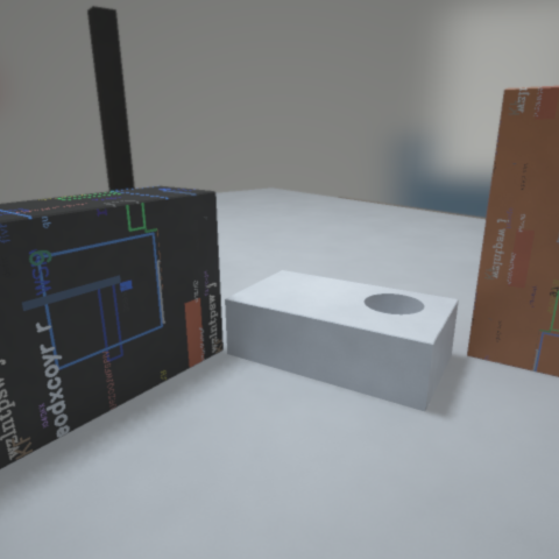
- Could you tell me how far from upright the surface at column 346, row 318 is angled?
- 89°.
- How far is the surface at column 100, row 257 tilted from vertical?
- 0°.
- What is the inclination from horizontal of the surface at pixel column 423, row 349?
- 90°.
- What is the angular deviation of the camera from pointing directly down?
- 72°.
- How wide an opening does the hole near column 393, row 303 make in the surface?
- 1.3 inches.
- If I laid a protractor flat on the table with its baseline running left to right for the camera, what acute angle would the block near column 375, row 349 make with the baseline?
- 30°.
